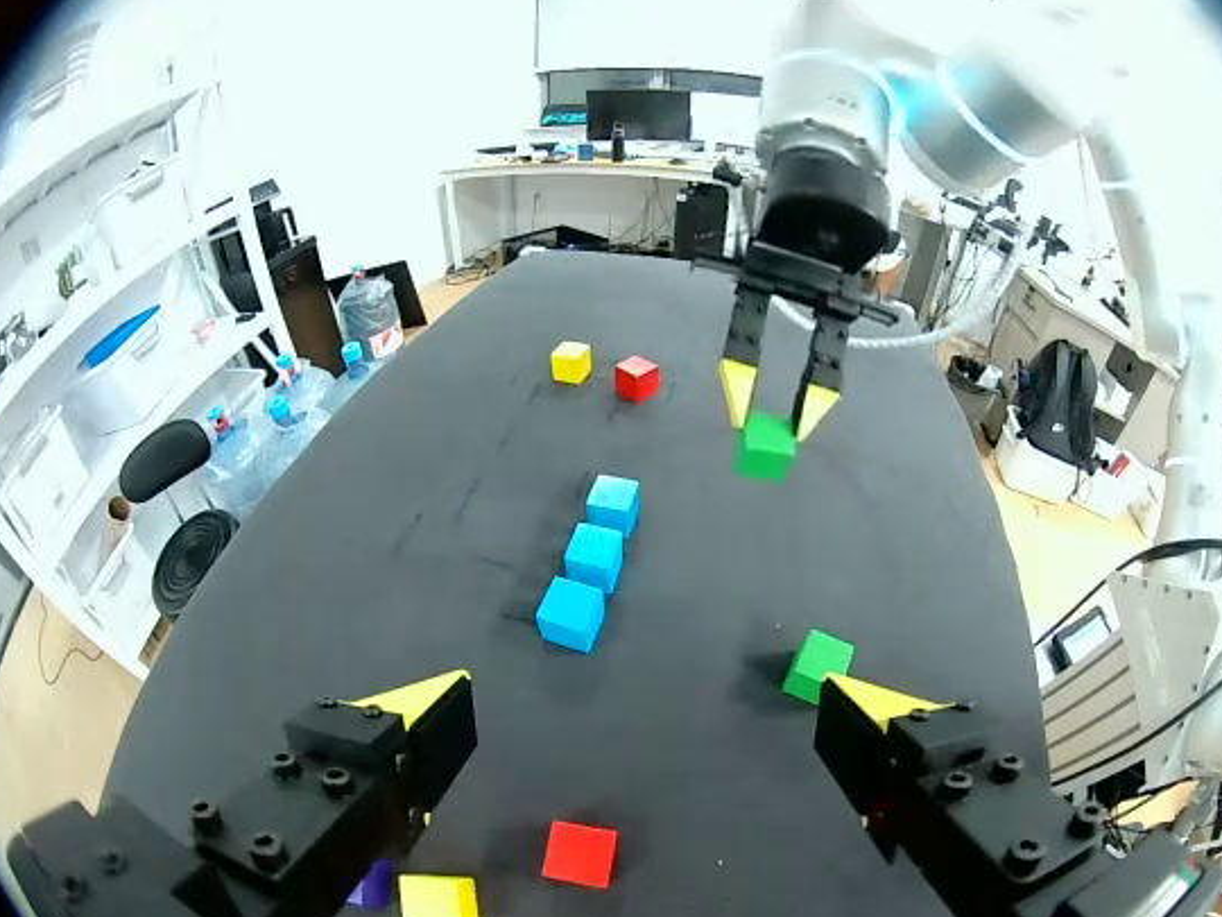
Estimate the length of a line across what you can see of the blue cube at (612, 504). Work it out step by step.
Real span ≈ 3.7 cm
Edge pixels: (587, 498), (640, 511)
Span in pixels = √((640 - 587)² + (511 - 498)²) = 55 px
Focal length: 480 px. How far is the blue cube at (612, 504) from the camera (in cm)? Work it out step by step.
Distance from the camera = focal length · real span / span in pixels = 480 · 3.7 / 55 = 32.3 cm
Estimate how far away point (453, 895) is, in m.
0.15
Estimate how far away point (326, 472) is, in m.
0.37
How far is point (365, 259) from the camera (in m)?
1.97
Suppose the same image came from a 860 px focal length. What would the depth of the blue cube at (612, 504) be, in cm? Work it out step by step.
Distance from the camera = focal length · real span / span in pixels = 860 · 3.7 / 55 = 57.9 cm
